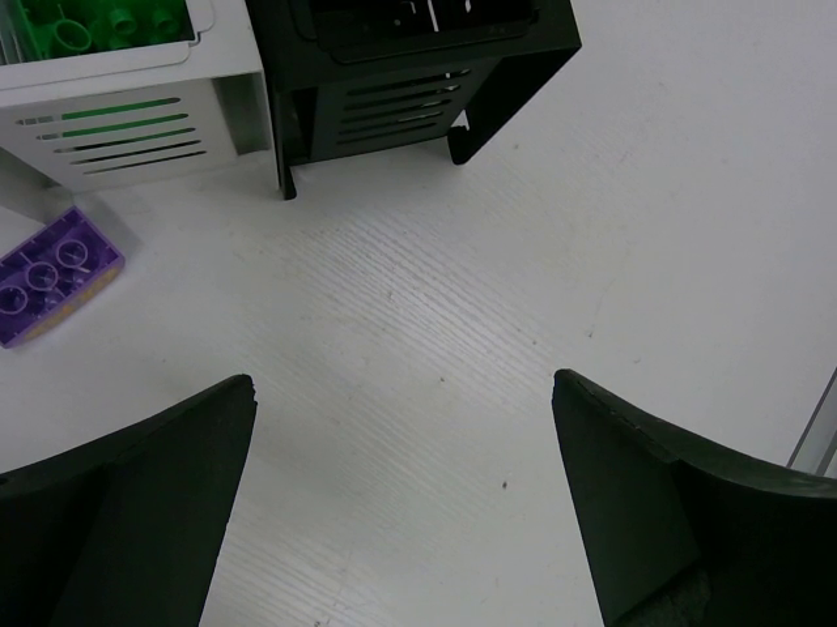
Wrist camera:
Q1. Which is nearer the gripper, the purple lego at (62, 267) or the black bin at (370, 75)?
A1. the black bin

